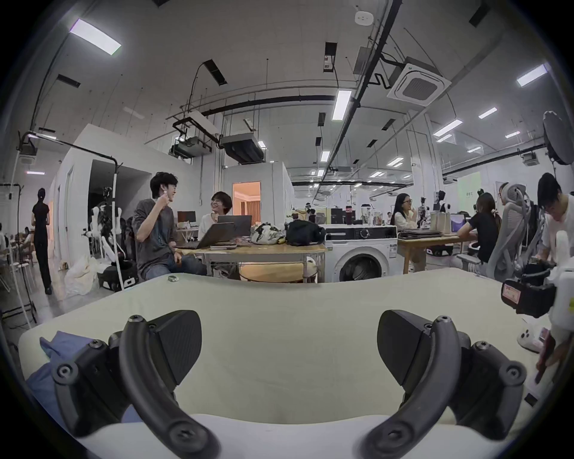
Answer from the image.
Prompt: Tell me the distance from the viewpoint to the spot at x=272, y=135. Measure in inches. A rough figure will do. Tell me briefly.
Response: The camera sees the spot at x=272, y=135 at a depth of 264 inches.

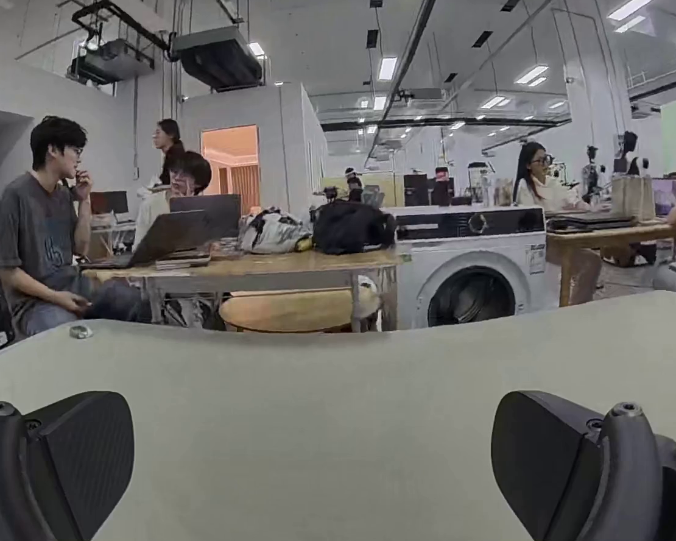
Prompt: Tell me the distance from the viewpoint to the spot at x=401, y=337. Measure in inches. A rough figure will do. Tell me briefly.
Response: The camera sees the spot at x=401, y=337 at a depth of 33 inches.

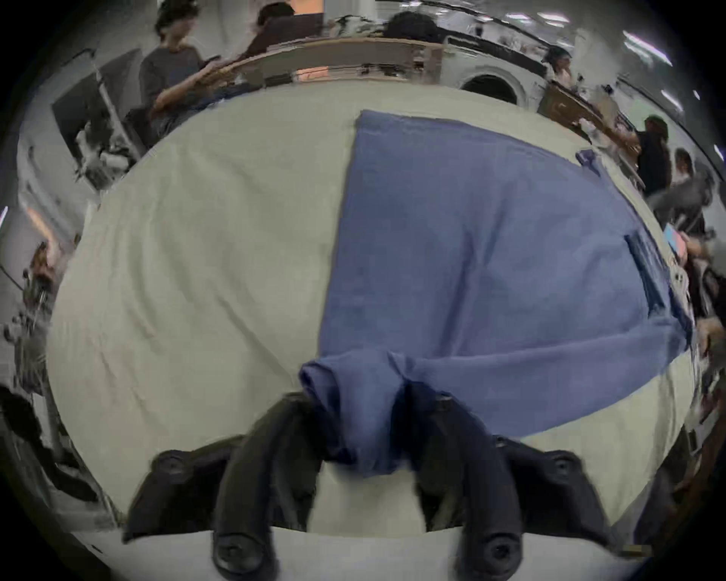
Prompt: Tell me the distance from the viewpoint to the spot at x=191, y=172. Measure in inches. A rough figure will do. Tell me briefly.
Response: The camera sees the spot at x=191, y=172 at a depth of 9 inches.

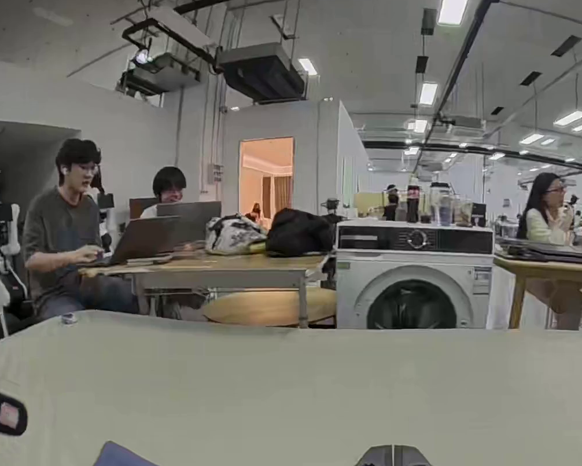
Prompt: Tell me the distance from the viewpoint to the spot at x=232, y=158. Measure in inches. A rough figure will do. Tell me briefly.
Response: The camera sees the spot at x=232, y=158 at a depth of 255 inches.

